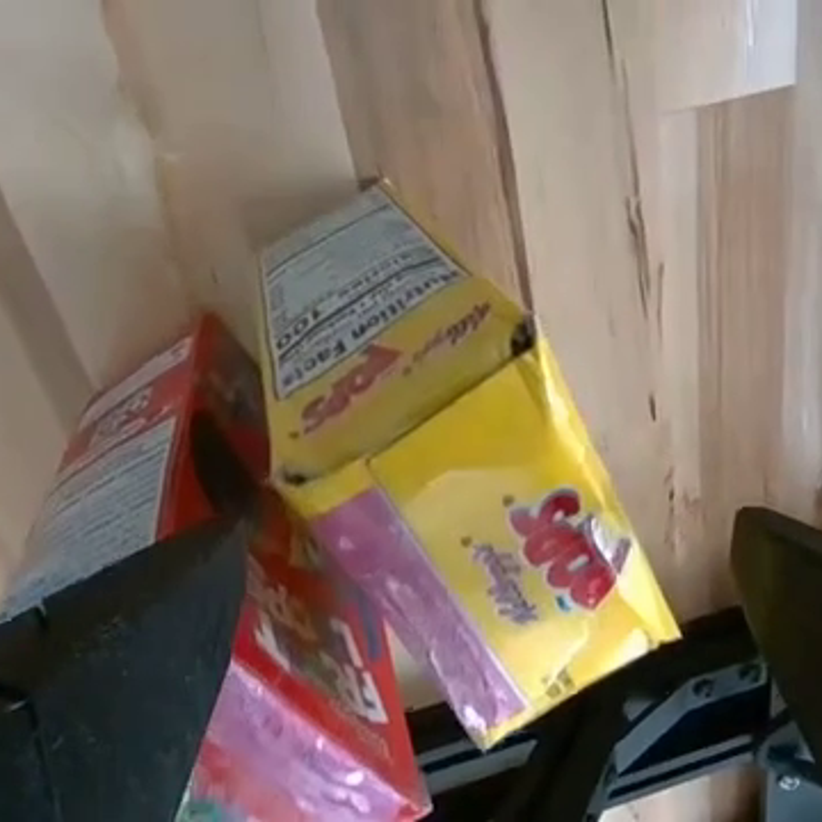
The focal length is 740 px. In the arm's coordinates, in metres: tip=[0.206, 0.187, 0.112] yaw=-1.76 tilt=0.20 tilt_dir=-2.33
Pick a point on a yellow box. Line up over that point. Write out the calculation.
Yellow box: pixel (448, 434)
Spot straight below the gripper: (497, 536)
Offset right in the image ≈ -0.008 m
Offset up in the image ≈ 0.019 m
Image right, in the arm's axes = (cos(yaw), sin(yaw)) = (cos(-1.76), sin(-1.76)) = (-0.188, -0.982)
Image up, in the arm's axes = (-sin(yaw), cos(yaw)) = (0.982, -0.188)
Move = offset right · image right + offset up · image up = -0.008 · (-0.188, -0.982) + 0.019 · (0.982, -0.188) = (0.020, 0.004) m
Target = tip + move = (0.206, 0.187) + (0.020, 0.004) = (0.226, 0.191) m
Distance to move = √(0.020² + 0.004²) = 0.02040 m
Already lined up (within 0.02 m)? 0.02040 ≥ 0.02, so no
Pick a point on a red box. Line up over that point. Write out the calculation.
Red box: pixel (140, 478)
Spot straight below the gripper: (497, 536)
Offset right in the image ≈ -0.059 m
Offset up in the image ≈ -0.007 m, ignoring height (the point only appears above the landing spot because of the viewpoint)
Image right, in the arm's axes = (cos(yaw), sin(yaw)) = (cos(-1.76), sin(-1.76)) = (-0.188, -0.982)
Image up, in the arm's axes = (-sin(yaw), cos(yaw)) = (0.982, -0.188)
Move = offset right · image right + offset up · image up = -0.059 · (-0.188, -0.982) + (-0.007) · (0.982, -0.188) = (0.004, 0.059) m
Target = tip + move = (0.206, 0.187) + (0.004, 0.059) = (0.210, 0.246) m
Distance to move = √(0.004² + 0.059²) = 0.059 m
Already lined up (within 0.02 m)? 0.059 ≥ 0.02, so no
